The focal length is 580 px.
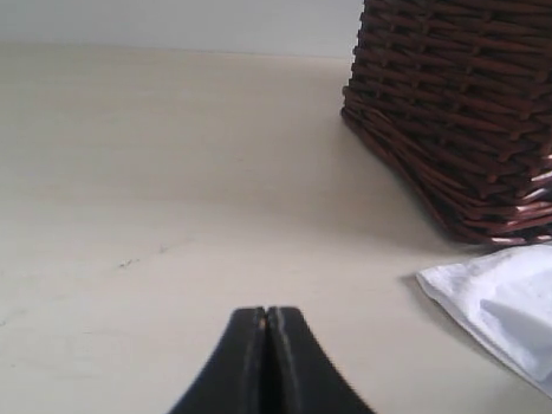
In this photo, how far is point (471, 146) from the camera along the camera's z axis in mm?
410

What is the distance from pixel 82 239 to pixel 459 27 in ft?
0.939

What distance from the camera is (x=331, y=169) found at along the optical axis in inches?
19.00

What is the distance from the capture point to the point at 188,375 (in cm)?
30.9

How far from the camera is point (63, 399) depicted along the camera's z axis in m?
0.290

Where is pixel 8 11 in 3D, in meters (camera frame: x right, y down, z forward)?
(-0.275, -0.202, 0.593)

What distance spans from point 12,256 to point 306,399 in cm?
32.8

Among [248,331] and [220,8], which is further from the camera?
[220,8]

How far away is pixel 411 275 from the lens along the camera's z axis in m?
0.390

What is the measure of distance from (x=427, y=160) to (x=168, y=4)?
0.333 meters

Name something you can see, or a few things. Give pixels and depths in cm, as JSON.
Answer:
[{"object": "bare table", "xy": [98, 199], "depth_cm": 41.7}]

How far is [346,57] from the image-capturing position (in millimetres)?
672

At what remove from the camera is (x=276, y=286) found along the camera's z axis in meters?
0.367

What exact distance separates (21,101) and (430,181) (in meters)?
0.361

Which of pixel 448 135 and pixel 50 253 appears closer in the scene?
pixel 50 253

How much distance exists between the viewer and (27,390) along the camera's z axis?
29.1cm

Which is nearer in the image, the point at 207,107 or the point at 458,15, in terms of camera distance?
the point at 458,15

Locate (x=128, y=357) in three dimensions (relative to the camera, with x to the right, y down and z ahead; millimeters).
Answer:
(-79, 81, 313)
